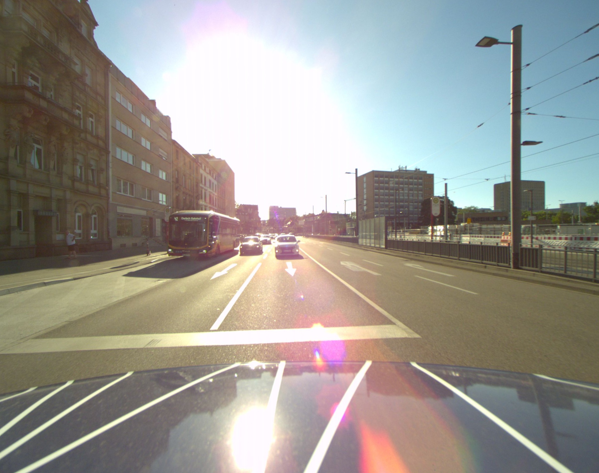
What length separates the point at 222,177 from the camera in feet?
221

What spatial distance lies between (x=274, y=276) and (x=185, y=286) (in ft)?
10.9

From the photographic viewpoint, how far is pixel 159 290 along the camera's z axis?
788 centimetres

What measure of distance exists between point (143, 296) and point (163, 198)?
99.6 ft

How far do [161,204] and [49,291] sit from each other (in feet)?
91.8

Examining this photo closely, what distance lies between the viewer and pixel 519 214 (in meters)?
9.68

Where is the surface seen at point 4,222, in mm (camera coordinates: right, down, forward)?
(-16612, -780, 13123)

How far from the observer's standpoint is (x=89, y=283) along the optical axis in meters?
8.47

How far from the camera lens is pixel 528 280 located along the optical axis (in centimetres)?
910

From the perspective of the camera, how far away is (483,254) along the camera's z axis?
1117 cm

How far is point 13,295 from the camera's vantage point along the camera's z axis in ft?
20.7

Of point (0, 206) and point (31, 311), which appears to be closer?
point (31, 311)

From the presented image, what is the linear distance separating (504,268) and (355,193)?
20.2 meters

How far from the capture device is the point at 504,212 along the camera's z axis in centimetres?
8385

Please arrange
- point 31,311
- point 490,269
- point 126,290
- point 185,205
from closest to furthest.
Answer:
1. point 31,311
2. point 126,290
3. point 490,269
4. point 185,205

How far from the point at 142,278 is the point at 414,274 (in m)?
11.5

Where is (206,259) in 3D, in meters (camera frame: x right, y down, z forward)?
(-6.38, 1.55, 16.91)

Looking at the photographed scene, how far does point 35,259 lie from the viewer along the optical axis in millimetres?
14820

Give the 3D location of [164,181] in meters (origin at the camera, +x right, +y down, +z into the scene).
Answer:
(-18.41, -7.44, 33.05)

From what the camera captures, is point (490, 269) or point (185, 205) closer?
point (490, 269)

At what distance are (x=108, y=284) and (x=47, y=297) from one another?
193 cm

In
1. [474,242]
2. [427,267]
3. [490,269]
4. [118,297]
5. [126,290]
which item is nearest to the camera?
[118,297]
